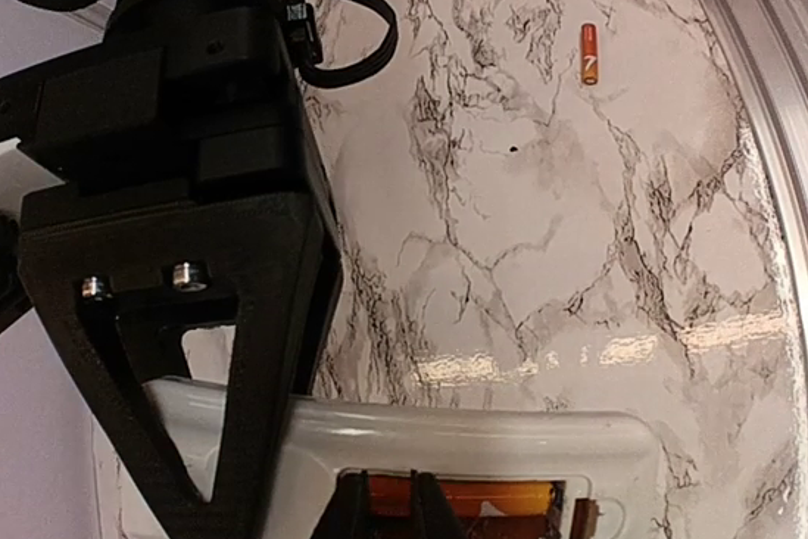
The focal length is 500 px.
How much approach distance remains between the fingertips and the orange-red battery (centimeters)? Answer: 25.6 centimetres
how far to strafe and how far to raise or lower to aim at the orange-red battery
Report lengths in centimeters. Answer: right 13.2 centimetres / up 9.0 centimetres
